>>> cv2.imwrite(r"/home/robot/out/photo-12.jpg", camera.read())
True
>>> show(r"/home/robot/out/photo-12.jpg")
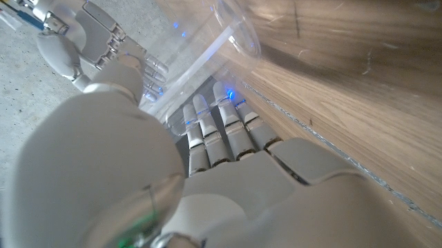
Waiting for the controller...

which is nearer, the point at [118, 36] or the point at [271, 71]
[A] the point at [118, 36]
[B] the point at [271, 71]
[B]
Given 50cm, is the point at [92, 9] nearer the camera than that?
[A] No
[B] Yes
[B]
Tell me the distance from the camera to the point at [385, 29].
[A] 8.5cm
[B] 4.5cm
[A]
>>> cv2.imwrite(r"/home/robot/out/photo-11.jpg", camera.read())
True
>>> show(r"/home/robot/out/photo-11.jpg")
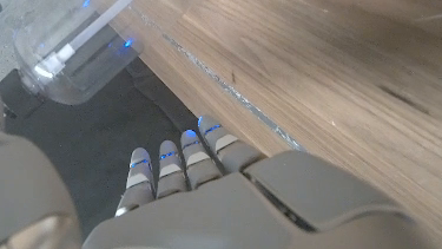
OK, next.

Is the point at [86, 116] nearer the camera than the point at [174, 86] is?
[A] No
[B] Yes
[A]
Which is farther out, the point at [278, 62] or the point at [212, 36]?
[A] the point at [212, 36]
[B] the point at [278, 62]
[A]
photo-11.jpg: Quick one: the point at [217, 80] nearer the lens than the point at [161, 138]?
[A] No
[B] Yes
[B]
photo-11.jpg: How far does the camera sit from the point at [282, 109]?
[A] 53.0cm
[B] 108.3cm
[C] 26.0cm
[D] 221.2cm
[C]
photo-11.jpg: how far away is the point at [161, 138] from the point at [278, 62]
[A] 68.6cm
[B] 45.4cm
[B]
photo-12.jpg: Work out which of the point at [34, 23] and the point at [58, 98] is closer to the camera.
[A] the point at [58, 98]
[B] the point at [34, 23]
[B]
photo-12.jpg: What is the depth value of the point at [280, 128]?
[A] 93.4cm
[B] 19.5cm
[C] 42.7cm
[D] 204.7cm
[C]
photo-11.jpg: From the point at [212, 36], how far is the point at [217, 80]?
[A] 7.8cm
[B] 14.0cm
[A]
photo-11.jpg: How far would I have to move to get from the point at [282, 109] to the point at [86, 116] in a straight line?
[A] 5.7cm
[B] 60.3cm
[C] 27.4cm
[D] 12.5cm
[B]
